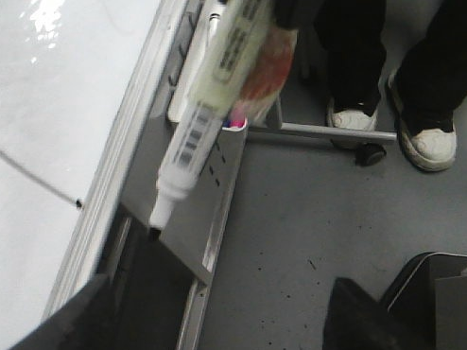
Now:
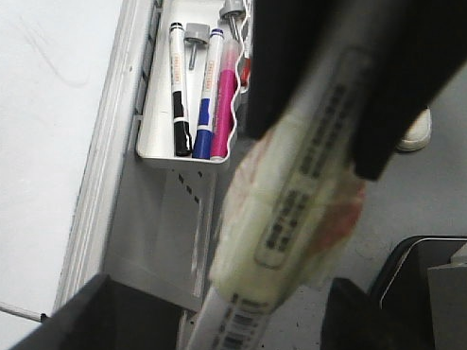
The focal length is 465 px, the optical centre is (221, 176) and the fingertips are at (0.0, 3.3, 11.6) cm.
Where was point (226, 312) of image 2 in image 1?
[193, 114]
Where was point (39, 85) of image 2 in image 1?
[97, 28]
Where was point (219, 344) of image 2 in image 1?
[186, 138]
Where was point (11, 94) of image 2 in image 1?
[76, 30]
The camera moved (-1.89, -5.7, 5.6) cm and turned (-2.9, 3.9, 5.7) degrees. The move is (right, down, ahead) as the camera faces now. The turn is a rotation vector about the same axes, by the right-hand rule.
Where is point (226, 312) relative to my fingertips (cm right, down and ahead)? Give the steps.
In image 1: (193, 114)
Lens distortion: small
With the camera's turn undone = (193, 114) rotated by (2.9, -3.9, -5.7) degrees = (153, 94)
Parallax in y = 94 - 312 = -218 px
Pixels from centre = 94 - 176 = -82 px
Depth = (focal length · move down - pixels from centre · move ahead) / parallax = (465 · (-5.7) - (-82) · 5.6) / (-218) = (-2650.5 - (-459.2)) / (-218) = -2191.3 / (-218) = 10.1 cm
Right of the camera = (x - centre x) · depth / focal length = (226 - 221) · 10.1 / 465 = 0.1 cm
Down from the camera = (y - centre y) · depth / focal length = (312 - 176) · 10.1 / 465 = 3.0 cm
Offset = (right, down, depth) - fingertips = (0.1, 3.0, 10.1) - (0.0, 3.3, 11.6) = (0.1, -0.3, -1.5) cm
Between the fingers? yes
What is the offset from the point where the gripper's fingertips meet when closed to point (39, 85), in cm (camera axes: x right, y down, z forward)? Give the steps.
In image 1: (97, 28)
Lens distortion: small
With the camera's turn undone = (97, 28) rotated by (2.9, -3.9, -5.7) degrees = (44, 13)
Parallax in y = 13 - 85 = -72 px
Pixels from centre = 13 - 176 = -163 px
Depth = (focal length · move down - pixels from centre · move ahead) / parallax = (465 · (-5.7) - (-163) · 5.6) / (-72) = (-2650.5 - (-912.8)) / (-72) = -1737.7 / (-72) = 24.1 cm
Right of the camera = (x - centre x) · depth / focal length = (39 - 221) · 24.1 / 465 = -9.4 cm
Down from the camera = (y - centre y) · depth / focal length = (85 - 176) · 24.1 / 465 = -4.7 cm
Offset = (right, down, depth) - fingertips = (-9.4, -4.7, 24.1) - (0.0, 3.3, 11.6) = (-9.4, -8.0, 12.5) cm
Between the fingers? no
